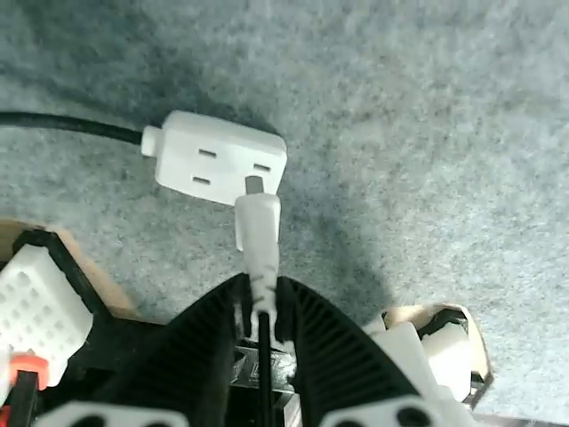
measured distance the outlet at (x=217, y=159) to pixel (x=404, y=406)	0.110 m
nearer of pixel (x=243, y=68) and pixel (x=404, y=406)	Pixel (x=404, y=406)
the outlet at (x=217, y=159) distance from lens	0.155 m
depth at pixel (x=93, y=194)	0.180 m
